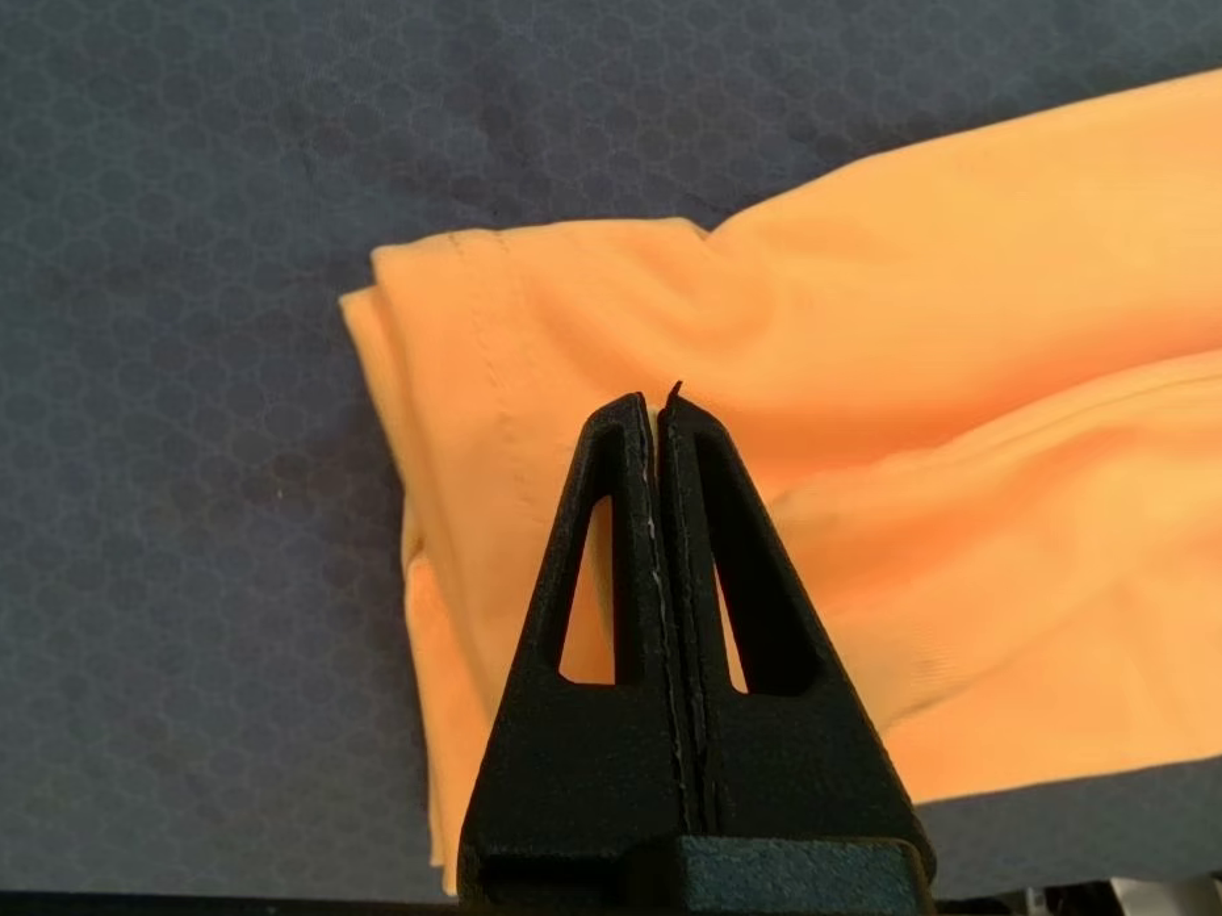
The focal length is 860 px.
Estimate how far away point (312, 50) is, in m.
0.163
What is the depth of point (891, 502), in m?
0.156
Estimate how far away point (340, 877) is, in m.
0.175
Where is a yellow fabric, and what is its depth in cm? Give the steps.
Location: (1038, 342)
Endpoints: (877, 156), (983, 790)
Span in the image = √((983 − 877)² + (790 − 156)²) = 643 px
Real span ≈ 12.9 cm
Depth = focal length × real span ÷ span in the image = 860 × 12.9 ÷ 643 = 17.3 cm
